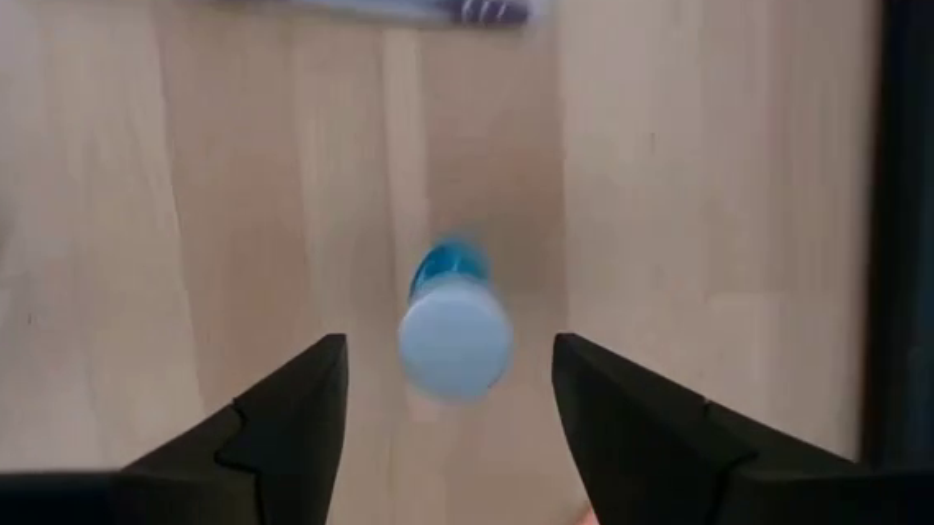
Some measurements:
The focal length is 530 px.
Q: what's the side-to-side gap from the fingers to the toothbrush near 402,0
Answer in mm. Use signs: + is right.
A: -12
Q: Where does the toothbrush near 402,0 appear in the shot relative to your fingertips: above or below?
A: above
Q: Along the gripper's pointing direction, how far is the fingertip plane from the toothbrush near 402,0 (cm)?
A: 10.0
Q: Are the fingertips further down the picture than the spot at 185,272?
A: yes
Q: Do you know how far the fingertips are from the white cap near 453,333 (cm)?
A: 0.7
